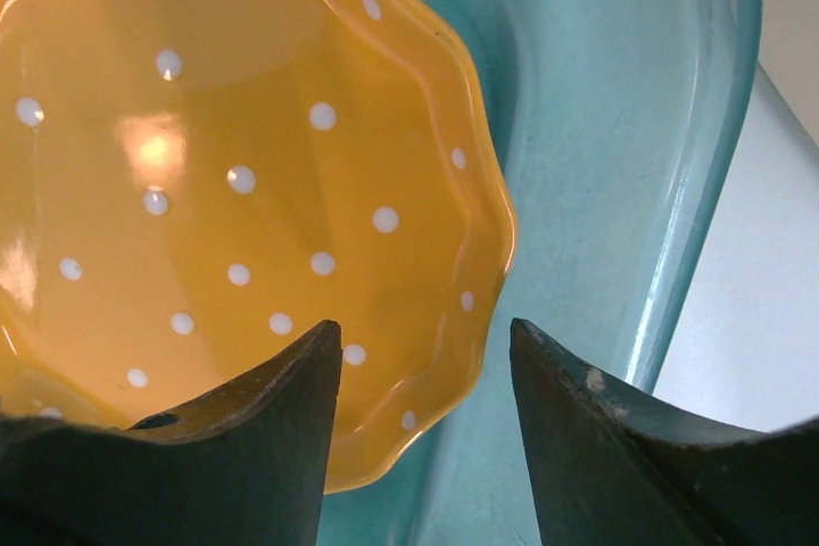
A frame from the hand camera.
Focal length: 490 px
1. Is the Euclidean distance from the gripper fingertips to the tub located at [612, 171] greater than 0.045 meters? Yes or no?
Yes.
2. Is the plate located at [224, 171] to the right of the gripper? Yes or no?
No.
